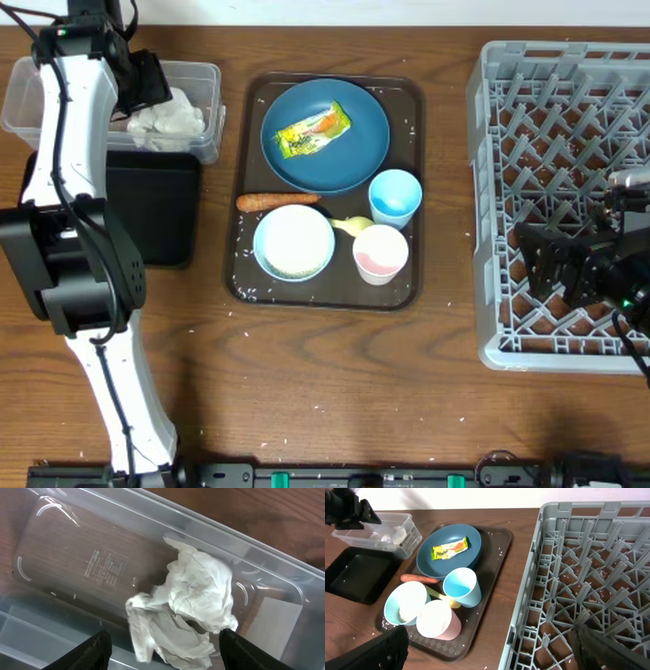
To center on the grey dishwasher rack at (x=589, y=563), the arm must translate right.
